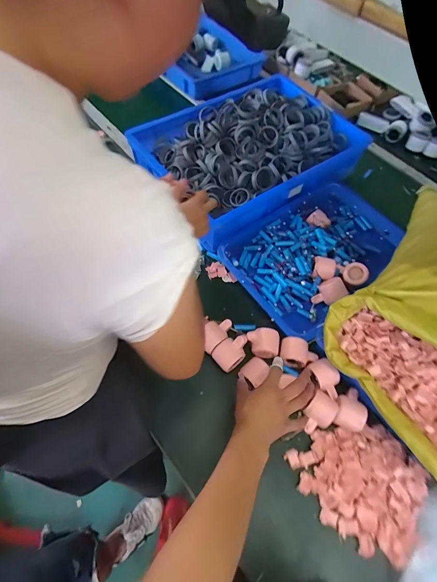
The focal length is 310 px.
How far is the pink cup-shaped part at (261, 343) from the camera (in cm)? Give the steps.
Edges: (247, 338), (279, 338)
Actual span ≈ 7.2 cm
Span in the image = 279 − 247 = 32 px
Depth = focal length × actual span / span in the image = 310 × 7.2 / 32 = 69.8 cm
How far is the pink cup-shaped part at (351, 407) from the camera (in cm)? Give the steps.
Edges: (352, 388), (352, 431)
Actual span ≈ 8.7 cm
Span in the image = 431 − 388 = 43 px
Depth = focal length × actual span / span in the image = 310 × 8.7 / 43 = 62.7 cm
